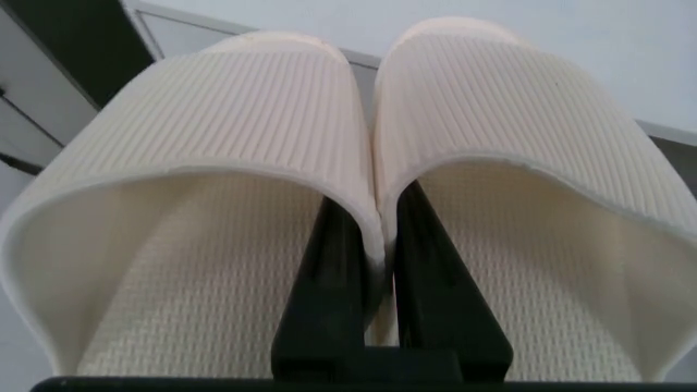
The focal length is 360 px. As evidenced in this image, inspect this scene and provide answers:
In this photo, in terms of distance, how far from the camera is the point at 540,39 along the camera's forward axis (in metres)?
0.334

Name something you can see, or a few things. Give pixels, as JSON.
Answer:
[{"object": "cream slippers", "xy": [251, 131]}]

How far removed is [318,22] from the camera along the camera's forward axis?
36.1 cm

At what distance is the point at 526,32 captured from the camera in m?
0.340
